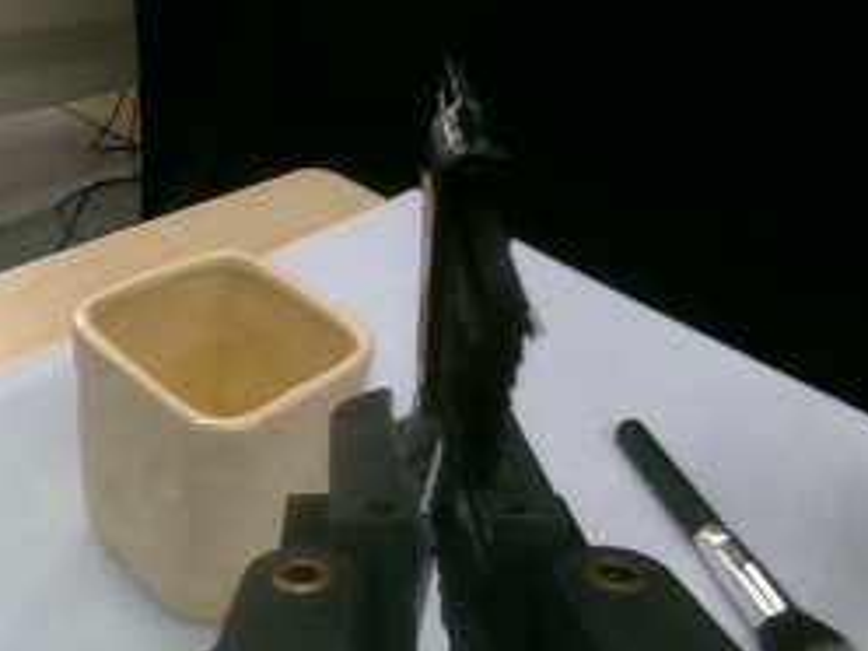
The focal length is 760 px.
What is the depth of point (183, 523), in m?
0.247
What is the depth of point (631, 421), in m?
0.415
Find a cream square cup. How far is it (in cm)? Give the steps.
Position in the image: (222, 358)
Opposite edges: (95, 527), (298, 282)
Apparent span = √((298 - 95)² + (527 - 282)²) = 318 px
Real span ≈ 12.0 cm
Depth = focal length · real span / apparent span = 760 · 12.0 / 318 = 28.7 cm
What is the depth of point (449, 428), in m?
0.085
